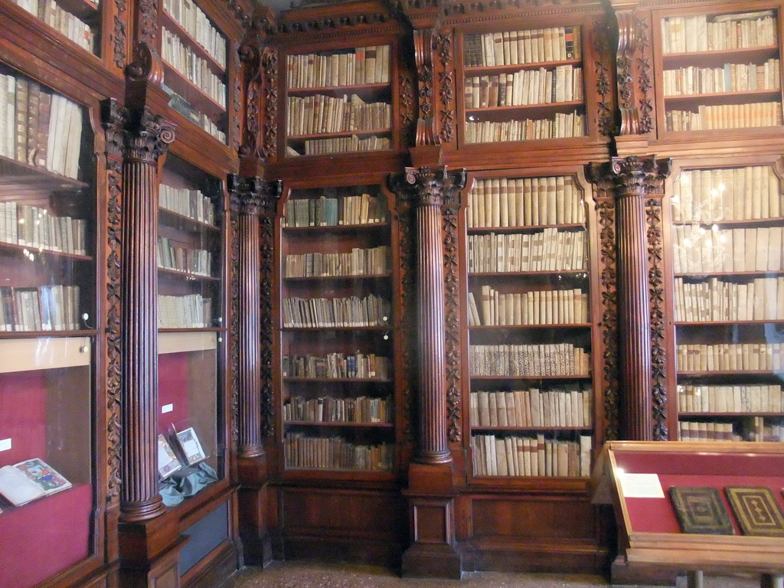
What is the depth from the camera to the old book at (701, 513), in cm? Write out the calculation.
Edges: (669, 488), (733, 533)
Real span across the line of sight ≈ 24.3 cm
Span in pixels = sqrt((733 - 669)^2 + (533 - 488)^2) = 78 px
Focal length ≈ 550 px
Distance = focal length * real span / span in pixels = 550 * 24.3 / 78 = 171.3 cm
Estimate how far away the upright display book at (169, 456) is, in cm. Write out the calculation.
Edges: (158, 434), (179, 470)
Real span across the line of sight ≈ 22.5 cm
Span in pixels = sqrt((179 - 158)^2 + (470 - 434)^2) = 42 px
Distance = focal length * real span / span in pixels = 550 * 22.5 / 42 = 294.6 cm
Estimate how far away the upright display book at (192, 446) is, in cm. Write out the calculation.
Edges: (183, 429), (198, 463)
Real span across the line of sight ≈ 21.7 cm
Span in pixels = sqrt((198 - 183)^2 + (463 - 429)^2) = 37 px
Distance = focal length * real span / span in pixels = 550 * 21.7 / 37 = 322.6 cm
